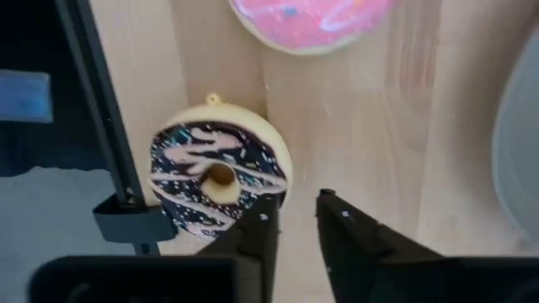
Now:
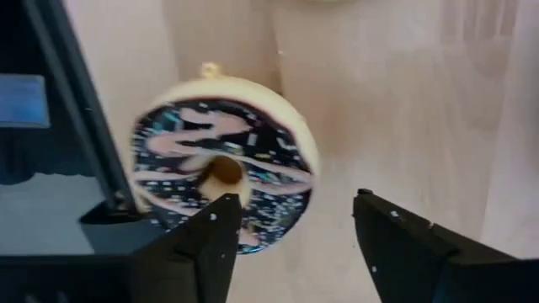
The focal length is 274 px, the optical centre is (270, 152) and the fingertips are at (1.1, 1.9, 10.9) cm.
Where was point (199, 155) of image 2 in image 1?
[202, 162]
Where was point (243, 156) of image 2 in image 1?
[236, 164]
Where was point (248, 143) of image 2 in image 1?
[240, 155]
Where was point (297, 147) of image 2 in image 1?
[276, 159]
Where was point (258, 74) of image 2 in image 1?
[248, 100]
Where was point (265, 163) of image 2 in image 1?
[252, 171]
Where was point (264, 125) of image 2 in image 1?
[253, 143]
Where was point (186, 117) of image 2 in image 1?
[195, 134]
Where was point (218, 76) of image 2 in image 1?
[219, 104]
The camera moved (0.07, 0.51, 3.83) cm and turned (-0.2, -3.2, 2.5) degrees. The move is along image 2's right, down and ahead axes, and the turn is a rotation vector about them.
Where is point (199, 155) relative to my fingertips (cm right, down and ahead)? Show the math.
Same point in image 1: (202, 162)
Lens distortion: small
With the camera's turn undone = (202, 162) rotated by (0.2, 3.2, -2.5) degrees = (219, 164)
Parallax in x = 219 − 199 = 20 px
Pixels from centre = 219 − 270 = -51 px
Depth = (focal length × move right − pixels from centre × move ahead) / parallax = (274 × 0.07 − (-51) × 3.83) / 20 = (19.18 − (-195.33)) / 20 = 214.51 / 20 = 10.7 cm
Right of the camera = (x − centre x) × depth / focal length = (199 − 270) × 10.7 / 274 = -2.8 cm
Down from the camera = (y − centre y) × depth / focal length = (155 − 152) × 10.7 / 274 = 0.1 cm
From the fingertips = (right, down, depth) − fingertips = (-2.8, 0.1, 10.7) − (1.1, 1.9, 10.9) = (-3.9, -1.8, -0.2) cm
Between the fingers? maybe
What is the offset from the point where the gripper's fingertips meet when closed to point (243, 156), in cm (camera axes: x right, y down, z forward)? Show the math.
Same point in image 1: (236, 164)
Lens distortion: small
With the camera's turn undone = (236, 164) rotated by (0.2, 3.2, -2.5) degrees = (252, 164)
Parallax in x = 252 − 243 = 9 px, too small to triangulate
Estimated depth ≈ 10.6 cm
Right of the camera = (x − centre x) × depth / focal length = (243 − 270) × 10.6 / 274 = -1.0 cm
Down from the camera = (y − centre y) × depth / focal length = (156 − 152) × 10.6 / 274 = 0.2 cm
From the fingertips = (right, down, depth) − fingertips = (-1.0, 0.2, 10.6) − (1.1, 1.9, 10.9) = (-2.1, -1.7, -0.3) cm
Between the fingers? maybe
